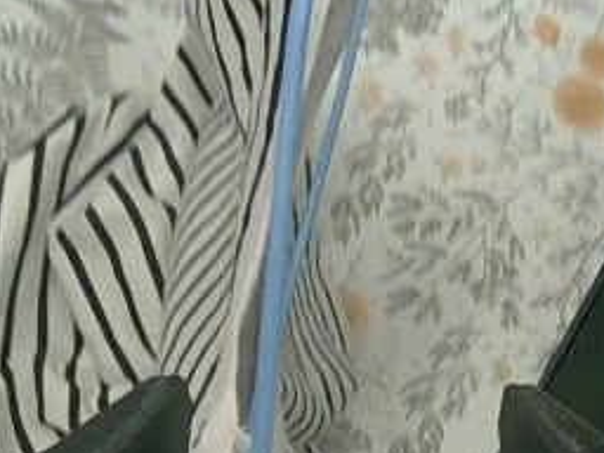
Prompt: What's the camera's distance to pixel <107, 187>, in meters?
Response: 0.50

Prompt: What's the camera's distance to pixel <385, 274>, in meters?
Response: 0.53

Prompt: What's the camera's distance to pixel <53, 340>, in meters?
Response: 0.48

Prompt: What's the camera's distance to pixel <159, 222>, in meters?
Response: 0.50

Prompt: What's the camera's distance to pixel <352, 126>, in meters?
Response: 0.56

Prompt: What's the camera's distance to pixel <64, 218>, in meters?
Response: 0.49

